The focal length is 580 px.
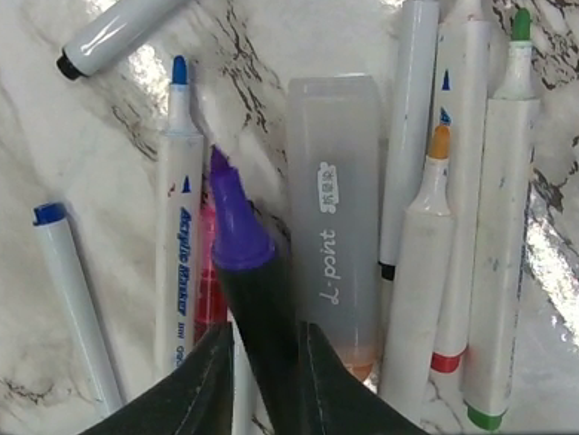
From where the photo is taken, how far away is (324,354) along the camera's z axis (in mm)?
116

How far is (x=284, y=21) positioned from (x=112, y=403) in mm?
133

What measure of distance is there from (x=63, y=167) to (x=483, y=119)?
12.0 centimetres

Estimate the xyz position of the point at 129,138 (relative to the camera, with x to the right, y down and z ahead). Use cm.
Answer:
(-4.6, -2.3, 17.1)

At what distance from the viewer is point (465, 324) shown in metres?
0.155

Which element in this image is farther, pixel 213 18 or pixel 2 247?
pixel 2 247

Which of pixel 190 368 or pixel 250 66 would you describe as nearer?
pixel 190 368

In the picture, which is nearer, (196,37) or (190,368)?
(190,368)

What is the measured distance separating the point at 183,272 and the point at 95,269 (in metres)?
0.035

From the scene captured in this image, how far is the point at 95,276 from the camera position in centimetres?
18.5

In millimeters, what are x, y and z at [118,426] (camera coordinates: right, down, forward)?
(-25, 30, 82)

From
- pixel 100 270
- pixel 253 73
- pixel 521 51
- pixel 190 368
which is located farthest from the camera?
pixel 100 270

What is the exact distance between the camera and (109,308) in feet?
0.613

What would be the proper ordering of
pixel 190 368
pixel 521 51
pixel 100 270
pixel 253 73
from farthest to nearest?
pixel 100 270
pixel 253 73
pixel 521 51
pixel 190 368

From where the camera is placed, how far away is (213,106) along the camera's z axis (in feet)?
0.538

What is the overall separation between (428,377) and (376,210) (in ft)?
0.192

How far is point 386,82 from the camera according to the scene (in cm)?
15.3

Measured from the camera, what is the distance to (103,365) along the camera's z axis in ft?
0.625

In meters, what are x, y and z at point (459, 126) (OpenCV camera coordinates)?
(0.041, -0.022, 0.142)

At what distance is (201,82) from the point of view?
6.41 inches

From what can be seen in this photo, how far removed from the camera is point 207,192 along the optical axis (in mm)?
165

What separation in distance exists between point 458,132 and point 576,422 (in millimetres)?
97
